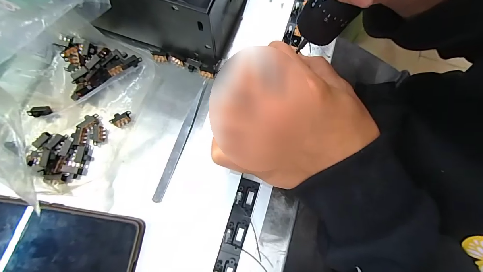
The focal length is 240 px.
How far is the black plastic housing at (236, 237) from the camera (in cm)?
19.4
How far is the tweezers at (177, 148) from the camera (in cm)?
24.4
